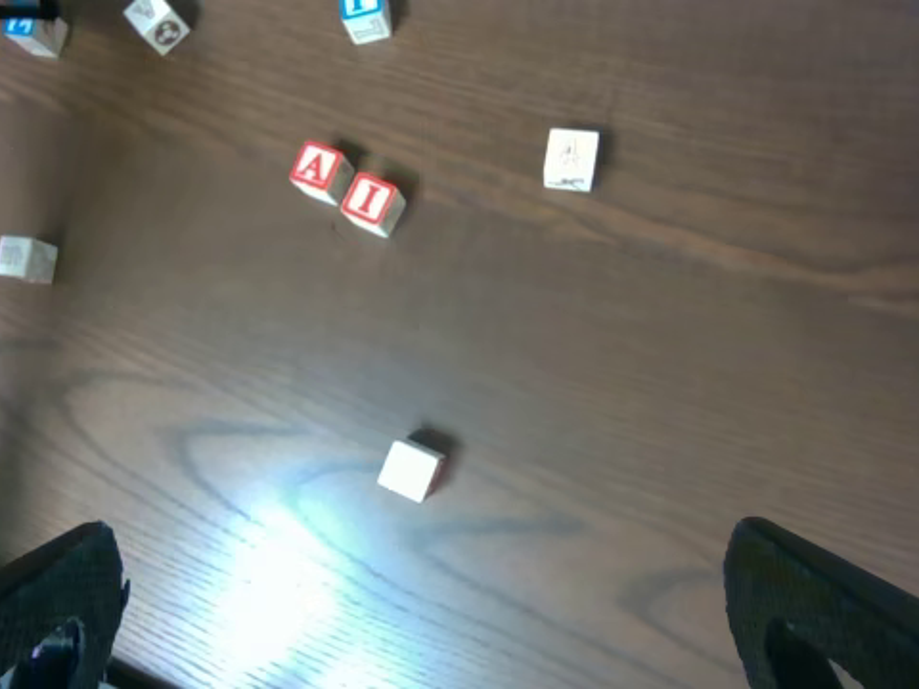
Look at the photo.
Relative to the blue-and-white block @ column 39, row 35, is steering to the right a move toward or away from it?
=> Away from.
Imagine showing someone this image flipped left-to-right; which object would they see farther right, the blue-and-white block @ column 39, row 35 or the cube @ column 374, row 203?
=> The blue-and-white block.
Starting a slow downward pan at the top of the picture, which would a viewer see before the other: the cube @ column 374, row 203 or the blue-and-white block @ column 39, row 35?
=> The blue-and-white block.
